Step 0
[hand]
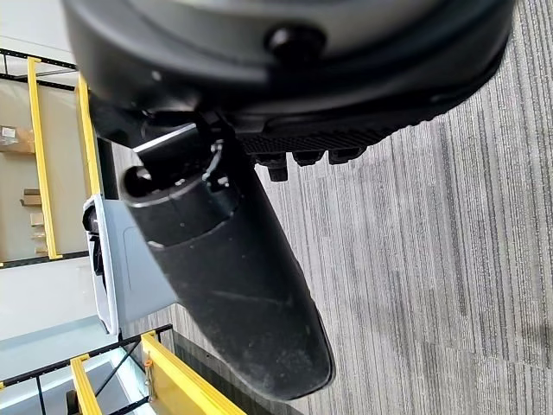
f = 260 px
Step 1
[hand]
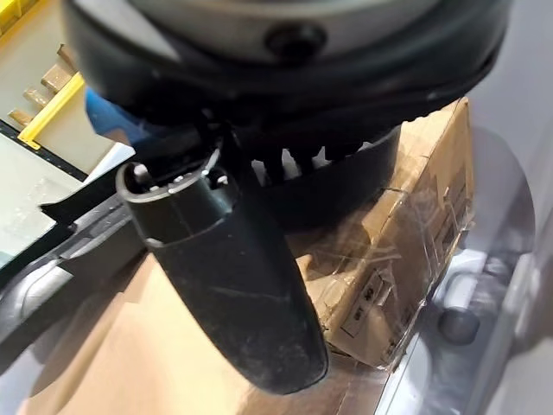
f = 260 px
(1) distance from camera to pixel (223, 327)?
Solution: 7.6 centimeters
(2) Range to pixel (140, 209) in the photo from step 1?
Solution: 6.0 centimeters
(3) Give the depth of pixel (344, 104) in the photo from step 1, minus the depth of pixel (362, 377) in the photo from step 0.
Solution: -69.4 centimeters
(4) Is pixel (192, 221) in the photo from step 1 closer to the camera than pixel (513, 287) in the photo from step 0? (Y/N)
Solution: Y
